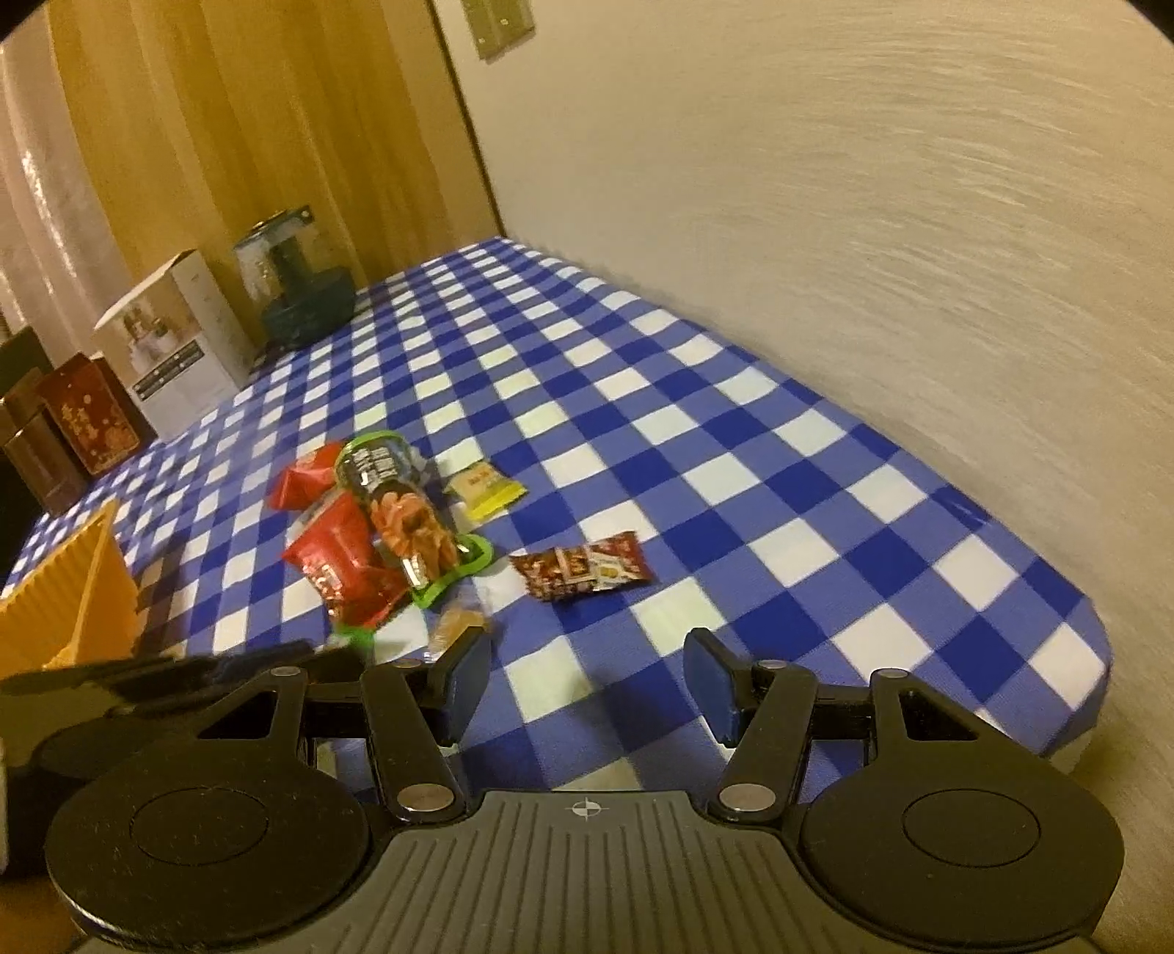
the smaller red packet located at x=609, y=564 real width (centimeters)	2.0
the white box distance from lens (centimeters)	47.7
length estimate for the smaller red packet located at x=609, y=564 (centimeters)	5.0
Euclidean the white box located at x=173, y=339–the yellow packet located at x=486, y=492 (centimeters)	50.2
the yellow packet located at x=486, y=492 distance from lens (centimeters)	27.8
